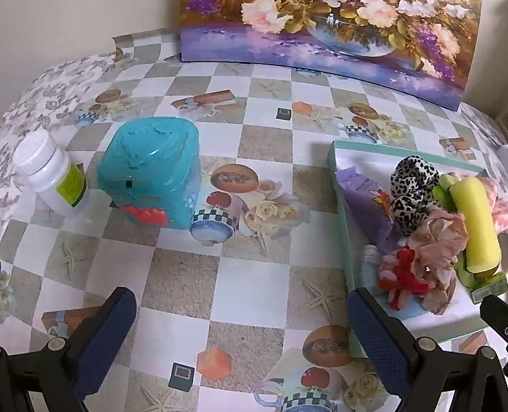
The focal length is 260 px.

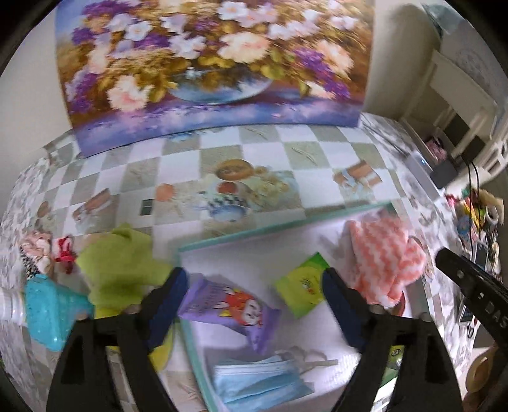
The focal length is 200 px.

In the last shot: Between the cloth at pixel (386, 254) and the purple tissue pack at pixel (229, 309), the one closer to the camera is the purple tissue pack.
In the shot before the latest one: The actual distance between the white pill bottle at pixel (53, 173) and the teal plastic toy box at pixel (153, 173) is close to thirteen centimetres.
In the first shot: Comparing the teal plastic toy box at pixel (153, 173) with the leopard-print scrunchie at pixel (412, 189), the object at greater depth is the leopard-print scrunchie.
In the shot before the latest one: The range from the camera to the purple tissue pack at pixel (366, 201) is twenty-two centimetres.
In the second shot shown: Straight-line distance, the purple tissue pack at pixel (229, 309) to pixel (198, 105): thirty centimetres.
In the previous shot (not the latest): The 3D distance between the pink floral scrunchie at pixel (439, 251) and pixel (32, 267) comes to forty-two centimetres.
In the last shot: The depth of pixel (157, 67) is twenty-one centimetres.
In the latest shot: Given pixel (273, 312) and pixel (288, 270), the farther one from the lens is pixel (288, 270).
